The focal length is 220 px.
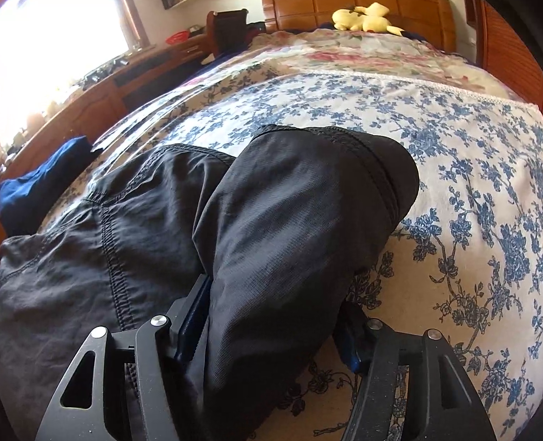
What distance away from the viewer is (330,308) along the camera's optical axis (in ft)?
0.249

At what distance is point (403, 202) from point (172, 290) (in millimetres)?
156

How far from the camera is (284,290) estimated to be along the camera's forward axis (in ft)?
0.243

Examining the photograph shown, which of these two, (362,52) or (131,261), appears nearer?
(131,261)

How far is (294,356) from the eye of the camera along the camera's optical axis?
0.072 metres

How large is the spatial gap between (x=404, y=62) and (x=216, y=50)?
0.999 meters

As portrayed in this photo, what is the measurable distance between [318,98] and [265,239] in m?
0.344

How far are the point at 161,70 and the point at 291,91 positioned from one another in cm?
128.4

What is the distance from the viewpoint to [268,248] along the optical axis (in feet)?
0.277

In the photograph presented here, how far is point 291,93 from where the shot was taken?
381 mm

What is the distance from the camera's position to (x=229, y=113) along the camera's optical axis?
36.5 centimetres

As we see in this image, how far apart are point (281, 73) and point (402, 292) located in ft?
1.857

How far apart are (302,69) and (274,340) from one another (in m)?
0.627

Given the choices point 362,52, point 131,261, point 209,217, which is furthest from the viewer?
point 362,52

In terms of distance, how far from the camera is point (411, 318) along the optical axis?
4.06 inches

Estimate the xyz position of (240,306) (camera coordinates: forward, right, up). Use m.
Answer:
(0.075, -0.011, -0.031)

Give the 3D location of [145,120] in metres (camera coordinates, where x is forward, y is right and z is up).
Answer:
(0.484, -0.348, 0.280)

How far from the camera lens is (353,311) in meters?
0.082

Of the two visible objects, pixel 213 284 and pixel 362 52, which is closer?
pixel 213 284

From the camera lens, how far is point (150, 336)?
0.199 feet

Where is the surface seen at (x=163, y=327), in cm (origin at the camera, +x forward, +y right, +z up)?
(6.8, -4.1, -4.1)

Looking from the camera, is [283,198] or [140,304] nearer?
[283,198]

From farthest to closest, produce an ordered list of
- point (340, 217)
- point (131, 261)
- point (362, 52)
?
point (362, 52) > point (131, 261) > point (340, 217)
